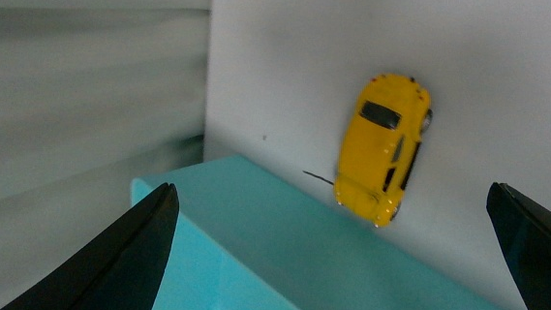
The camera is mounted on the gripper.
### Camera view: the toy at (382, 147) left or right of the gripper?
right

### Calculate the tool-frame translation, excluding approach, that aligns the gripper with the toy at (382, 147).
right 46 mm / down 72 mm

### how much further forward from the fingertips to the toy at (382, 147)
approximately 115 mm

